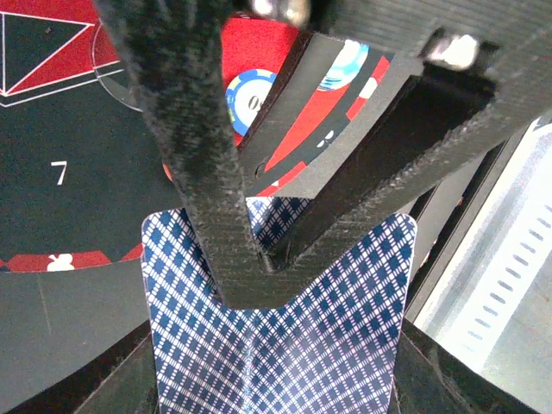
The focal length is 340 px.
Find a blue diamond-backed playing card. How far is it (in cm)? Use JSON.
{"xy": [316, 355], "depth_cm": 8.2}
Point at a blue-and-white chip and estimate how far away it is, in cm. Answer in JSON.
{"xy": [250, 86], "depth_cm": 19.1}
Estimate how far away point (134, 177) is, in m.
0.199
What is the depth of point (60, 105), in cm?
18.8
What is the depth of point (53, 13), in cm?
18.2
